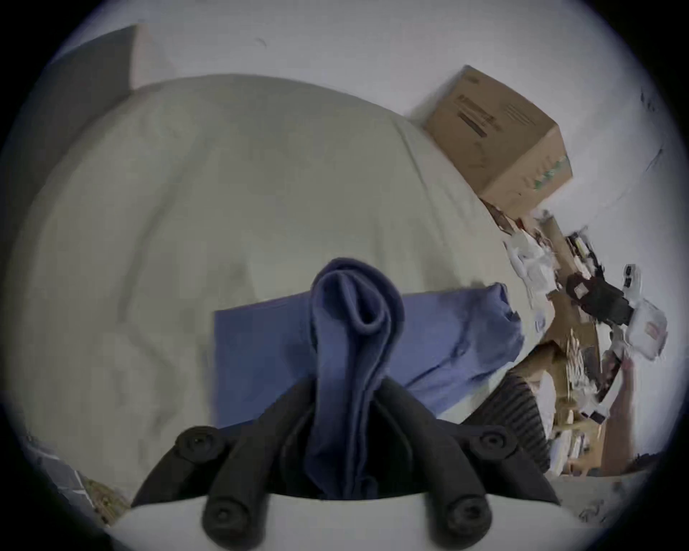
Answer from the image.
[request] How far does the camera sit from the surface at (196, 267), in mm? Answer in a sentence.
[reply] It's roughly 171 mm from the lens.
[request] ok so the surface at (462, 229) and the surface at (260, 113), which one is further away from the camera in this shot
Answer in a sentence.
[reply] The surface at (462, 229) is the more distant one.
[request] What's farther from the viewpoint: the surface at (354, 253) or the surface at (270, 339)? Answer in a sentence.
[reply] I think the surface at (354, 253).
